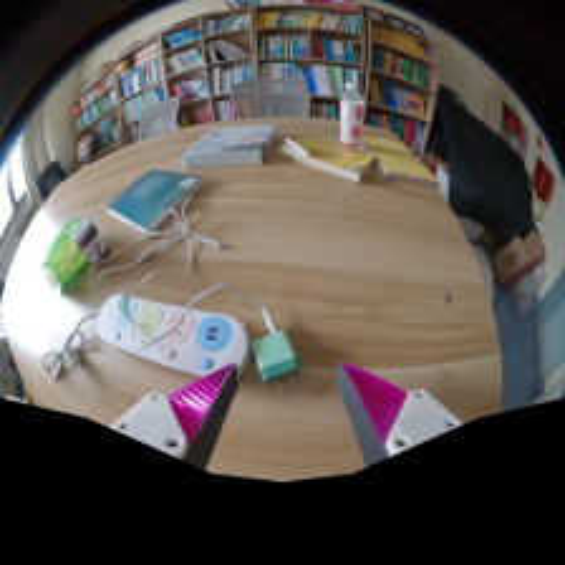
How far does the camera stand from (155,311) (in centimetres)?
23.2

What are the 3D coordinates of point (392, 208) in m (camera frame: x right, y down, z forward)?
(0.212, -0.144, 0.373)

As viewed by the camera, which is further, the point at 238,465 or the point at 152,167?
the point at 152,167

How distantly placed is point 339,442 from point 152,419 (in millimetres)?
192

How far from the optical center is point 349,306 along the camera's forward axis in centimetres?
26.6

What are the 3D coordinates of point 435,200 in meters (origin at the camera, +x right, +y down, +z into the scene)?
(0.360, -0.193, 0.402)

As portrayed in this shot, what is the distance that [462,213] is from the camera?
1.12 metres

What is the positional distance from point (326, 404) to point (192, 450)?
176 mm

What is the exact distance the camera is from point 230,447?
17.8 cm

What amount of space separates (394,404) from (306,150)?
1.717 ft

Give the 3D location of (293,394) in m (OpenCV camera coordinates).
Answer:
(0.011, 0.119, 0.212)

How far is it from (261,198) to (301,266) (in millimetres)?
171

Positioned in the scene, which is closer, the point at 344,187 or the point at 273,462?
the point at 273,462

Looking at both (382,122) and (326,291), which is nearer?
(326,291)

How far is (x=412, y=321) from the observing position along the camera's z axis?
0.25 meters

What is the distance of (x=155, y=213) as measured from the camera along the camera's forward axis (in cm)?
35.6

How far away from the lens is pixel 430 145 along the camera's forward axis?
1.28 meters

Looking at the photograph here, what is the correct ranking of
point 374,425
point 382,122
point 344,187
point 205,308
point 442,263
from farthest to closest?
point 382,122, point 344,187, point 442,263, point 205,308, point 374,425

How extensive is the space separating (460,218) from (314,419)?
1707 mm

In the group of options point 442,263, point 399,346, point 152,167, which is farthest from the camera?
point 152,167

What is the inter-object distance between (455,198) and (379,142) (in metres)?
1.10

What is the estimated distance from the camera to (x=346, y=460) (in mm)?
165

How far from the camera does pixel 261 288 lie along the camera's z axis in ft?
0.93
